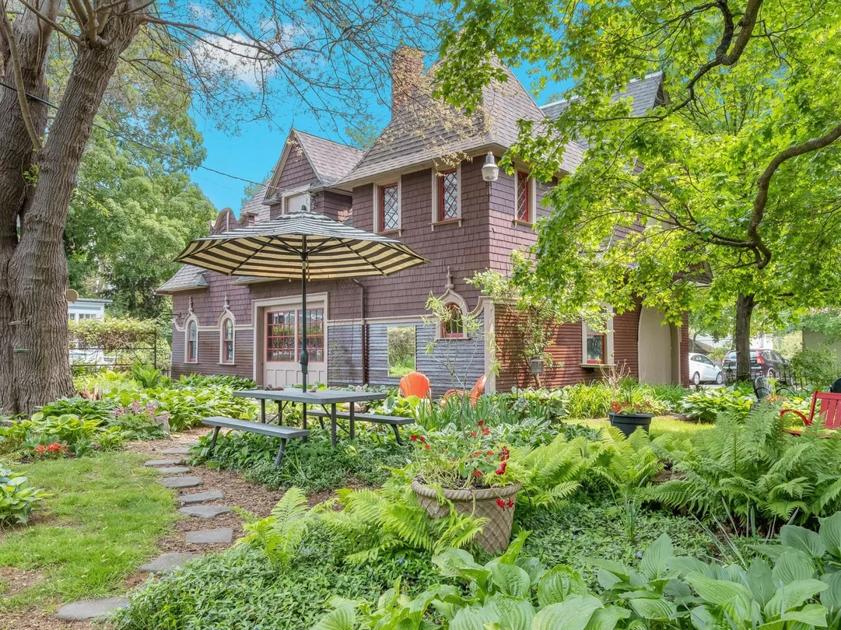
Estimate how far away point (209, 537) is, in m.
3.867
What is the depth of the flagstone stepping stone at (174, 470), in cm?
588.7
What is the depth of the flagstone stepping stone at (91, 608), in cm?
273.6
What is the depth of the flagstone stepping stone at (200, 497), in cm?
490.2
